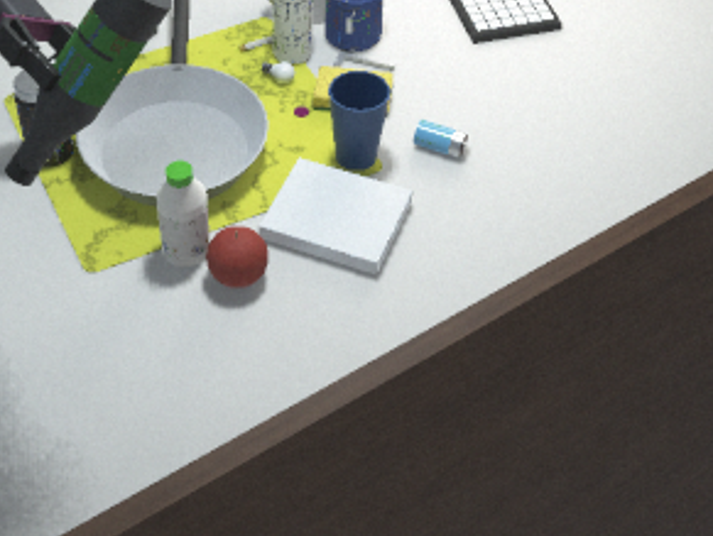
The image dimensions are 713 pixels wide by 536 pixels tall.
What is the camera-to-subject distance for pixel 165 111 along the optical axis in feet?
5.156

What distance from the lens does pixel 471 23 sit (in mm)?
1699

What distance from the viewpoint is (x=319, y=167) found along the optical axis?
1.490m

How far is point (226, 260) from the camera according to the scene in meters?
1.346

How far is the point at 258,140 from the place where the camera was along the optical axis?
1504mm

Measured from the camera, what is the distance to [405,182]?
4.962 ft

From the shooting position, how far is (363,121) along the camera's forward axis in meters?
1.443

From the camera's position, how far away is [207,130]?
1550 millimetres

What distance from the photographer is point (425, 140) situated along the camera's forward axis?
1.532 meters
